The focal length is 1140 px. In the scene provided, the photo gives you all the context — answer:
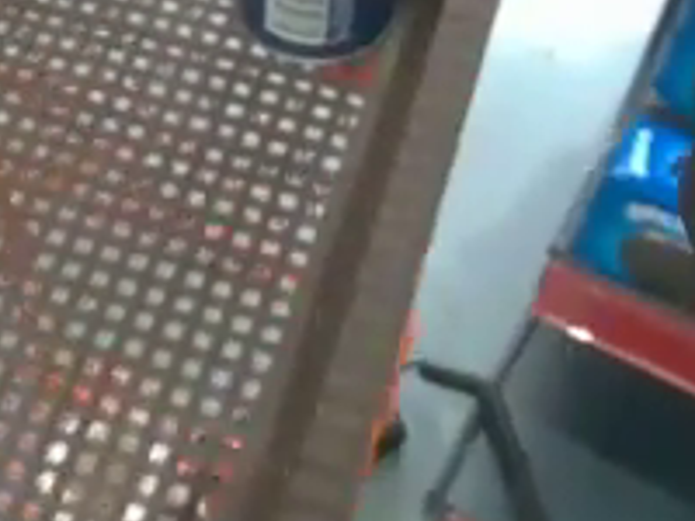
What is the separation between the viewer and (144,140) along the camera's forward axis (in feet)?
1.423

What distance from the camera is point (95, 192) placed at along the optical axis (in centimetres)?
42.1

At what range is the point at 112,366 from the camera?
1.276 feet

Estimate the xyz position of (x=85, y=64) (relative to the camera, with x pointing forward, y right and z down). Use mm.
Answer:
(450, -107, -80)

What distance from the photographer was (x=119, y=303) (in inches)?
15.76

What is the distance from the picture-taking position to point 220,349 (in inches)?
15.56

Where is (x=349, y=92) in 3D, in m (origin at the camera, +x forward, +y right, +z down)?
(0.450, -0.001, -0.066)

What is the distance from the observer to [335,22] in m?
0.430

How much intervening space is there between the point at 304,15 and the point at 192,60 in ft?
0.184

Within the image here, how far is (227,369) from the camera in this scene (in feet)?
1.286

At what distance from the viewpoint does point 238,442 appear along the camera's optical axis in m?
0.379

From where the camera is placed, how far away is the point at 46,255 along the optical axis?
40.7cm

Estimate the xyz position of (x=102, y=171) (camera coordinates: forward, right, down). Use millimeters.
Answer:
(426, -94, -34)

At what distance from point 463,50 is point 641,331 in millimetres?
425

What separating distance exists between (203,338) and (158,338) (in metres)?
0.016
